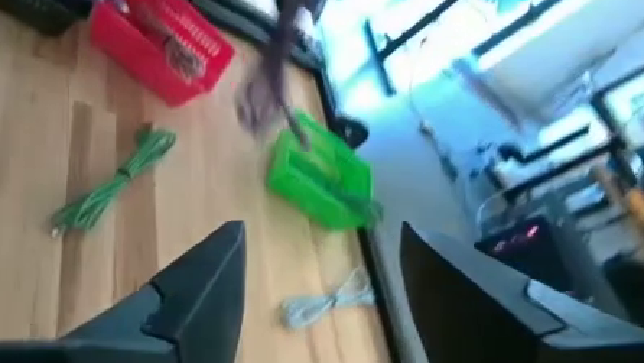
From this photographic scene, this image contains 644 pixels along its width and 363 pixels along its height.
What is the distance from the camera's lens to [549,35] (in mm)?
4053

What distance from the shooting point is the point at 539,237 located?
277.6cm

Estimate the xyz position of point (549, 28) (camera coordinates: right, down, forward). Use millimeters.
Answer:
(1920, -1301, 4032)

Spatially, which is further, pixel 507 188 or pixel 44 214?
pixel 507 188

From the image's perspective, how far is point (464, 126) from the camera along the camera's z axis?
410.9 centimetres

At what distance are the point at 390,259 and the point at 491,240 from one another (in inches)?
98.30

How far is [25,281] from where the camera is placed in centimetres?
34.3

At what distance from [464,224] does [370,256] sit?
2645 mm

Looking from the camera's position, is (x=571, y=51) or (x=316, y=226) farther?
(x=571, y=51)

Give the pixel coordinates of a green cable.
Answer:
(116, 181)

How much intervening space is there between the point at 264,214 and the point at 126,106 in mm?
205

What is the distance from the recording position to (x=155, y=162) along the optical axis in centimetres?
48.4

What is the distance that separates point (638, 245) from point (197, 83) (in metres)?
3.063

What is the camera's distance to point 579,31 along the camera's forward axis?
12.891ft

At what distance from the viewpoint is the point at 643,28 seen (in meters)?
3.719

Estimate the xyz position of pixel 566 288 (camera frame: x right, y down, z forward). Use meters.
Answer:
(1.301, 0.568, 2.620)

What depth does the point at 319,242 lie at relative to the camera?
0.625 metres

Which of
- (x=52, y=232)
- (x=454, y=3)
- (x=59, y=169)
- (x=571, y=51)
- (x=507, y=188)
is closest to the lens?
(x=52, y=232)
